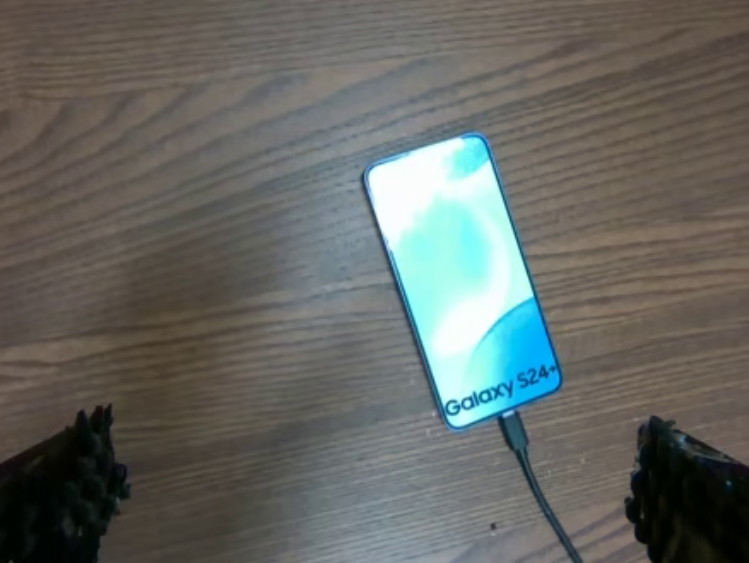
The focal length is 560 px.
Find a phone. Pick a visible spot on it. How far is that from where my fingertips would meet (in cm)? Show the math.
Where the fingertips would meet: pixel (373, 453), depth ≈ 9.5 cm
Phone: pixel (433, 185), depth ≈ 31.5 cm
Forward = object depth - fingertip depth = 31.5 - 9.5 = 22.0 cm
Right of the fingertips ≈ 3.2 cm
Down from the fingertips ≈ -7.4 cm
Total distance = √(forward² + right² + down²) = √(22.0² + 3.2² + (-7.4)²) = 23.4 cm
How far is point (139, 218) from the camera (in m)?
0.296
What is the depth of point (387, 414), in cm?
31.6
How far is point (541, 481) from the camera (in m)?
0.330
